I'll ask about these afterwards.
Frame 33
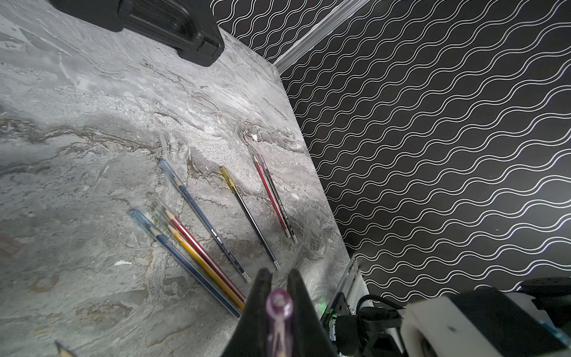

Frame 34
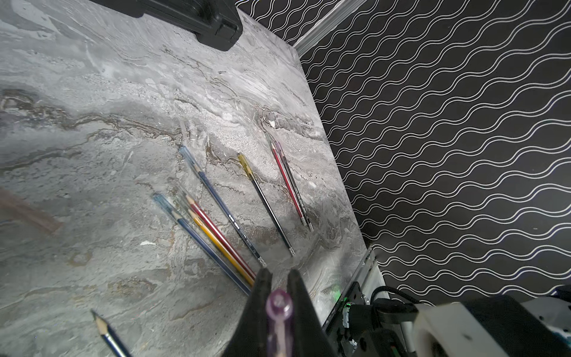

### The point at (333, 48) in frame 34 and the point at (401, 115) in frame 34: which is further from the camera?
the point at (333, 48) in frame 34

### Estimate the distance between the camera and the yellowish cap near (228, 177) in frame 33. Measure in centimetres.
35.0 centimetres

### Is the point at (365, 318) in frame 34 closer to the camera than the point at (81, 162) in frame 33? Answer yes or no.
no

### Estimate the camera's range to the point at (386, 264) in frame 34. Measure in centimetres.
65.1 centimetres

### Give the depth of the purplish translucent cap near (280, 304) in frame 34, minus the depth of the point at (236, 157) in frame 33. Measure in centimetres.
-31.9 centimetres

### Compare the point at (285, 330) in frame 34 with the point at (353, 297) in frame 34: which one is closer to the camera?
the point at (285, 330) in frame 34

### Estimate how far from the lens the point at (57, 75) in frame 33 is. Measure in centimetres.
21.0 centimetres

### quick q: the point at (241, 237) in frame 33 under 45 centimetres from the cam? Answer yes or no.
yes

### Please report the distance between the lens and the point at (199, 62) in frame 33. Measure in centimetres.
39.4 centimetres

